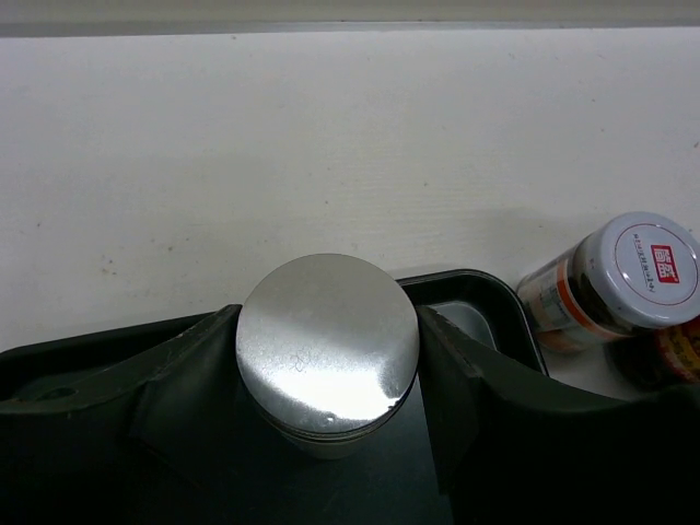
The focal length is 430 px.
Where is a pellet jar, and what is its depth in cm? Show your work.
Pixel: (323, 312)
Opposite edges: (277, 268), (381, 425)
Apparent size = sqrt((381 - 277)**2 + (425 - 268)**2) = 188 px
Actual size ~ 5.9 cm
Distance from the camera = focal length * actual size / apparent size = 430 * 5.9 / 188 = 13.5 cm
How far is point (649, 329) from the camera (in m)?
0.218
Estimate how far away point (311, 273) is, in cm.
14.0
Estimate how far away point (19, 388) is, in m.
0.251
